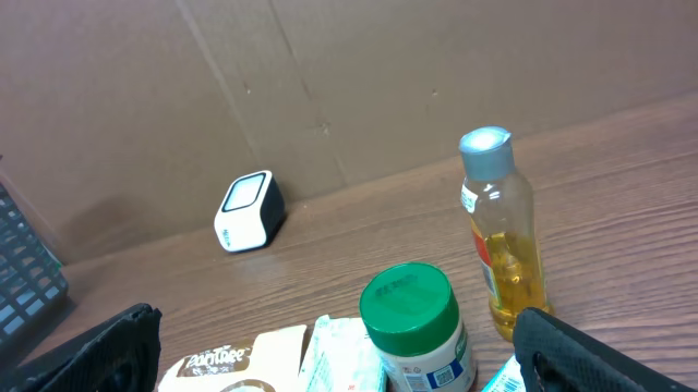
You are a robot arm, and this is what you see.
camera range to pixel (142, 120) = 0.67 m
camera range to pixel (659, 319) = 0.25 m
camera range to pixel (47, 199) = 0.81 m
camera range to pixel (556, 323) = 0.08 m
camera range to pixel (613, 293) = 0.28 m
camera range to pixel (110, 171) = 0.74 m
